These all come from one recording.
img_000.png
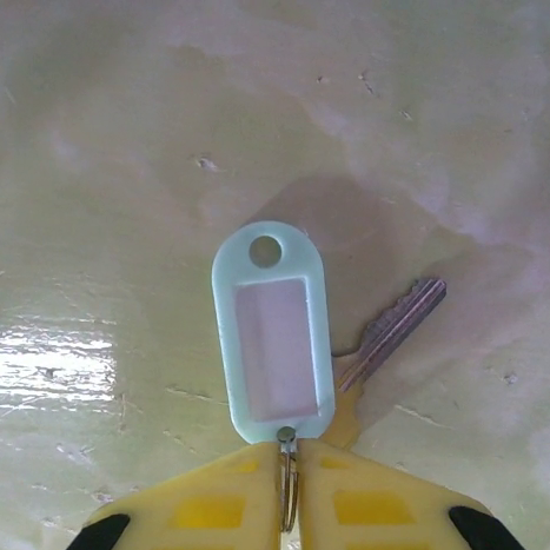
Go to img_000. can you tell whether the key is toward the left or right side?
Right
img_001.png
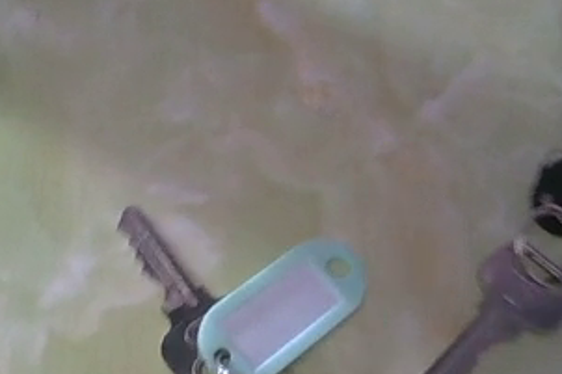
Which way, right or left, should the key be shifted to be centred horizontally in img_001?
Right
